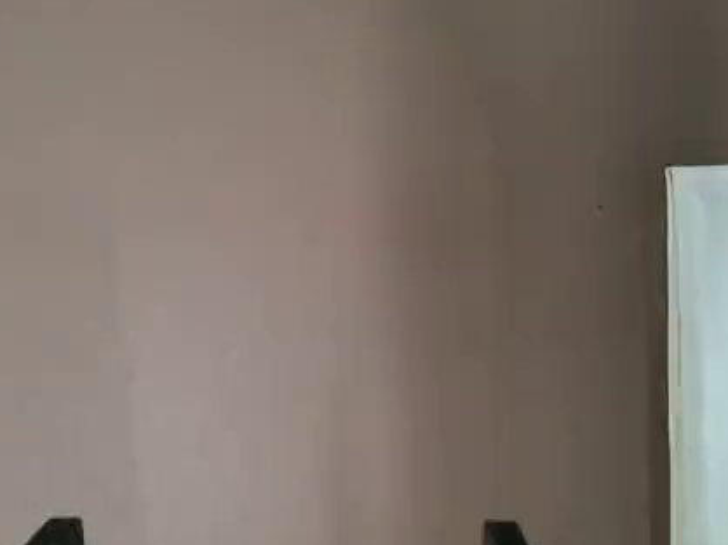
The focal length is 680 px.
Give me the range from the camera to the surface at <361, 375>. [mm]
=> 592
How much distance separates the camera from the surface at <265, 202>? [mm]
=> 582
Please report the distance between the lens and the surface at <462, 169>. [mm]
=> 591
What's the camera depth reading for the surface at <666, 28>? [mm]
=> 597
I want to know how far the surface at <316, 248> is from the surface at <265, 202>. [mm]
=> 58
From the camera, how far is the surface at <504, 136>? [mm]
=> 592
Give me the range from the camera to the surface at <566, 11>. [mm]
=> 591
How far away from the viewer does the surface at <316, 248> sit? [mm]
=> 586
